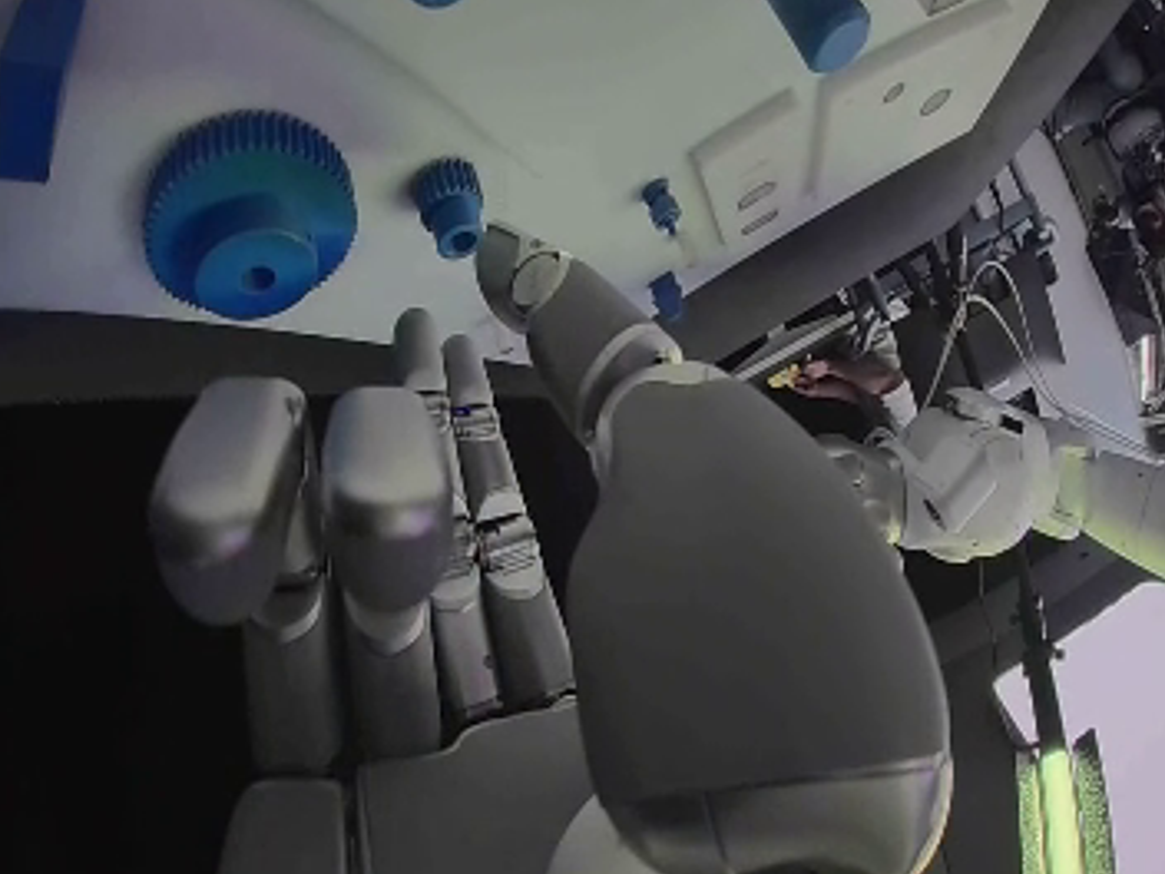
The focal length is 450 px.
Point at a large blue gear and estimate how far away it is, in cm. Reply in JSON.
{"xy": [249, 210], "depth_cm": 8.7}
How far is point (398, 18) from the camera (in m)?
0.070
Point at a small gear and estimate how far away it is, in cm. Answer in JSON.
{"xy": [448, 196], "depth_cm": 12.8}
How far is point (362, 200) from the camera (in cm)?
12.4
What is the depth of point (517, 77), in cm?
10.2
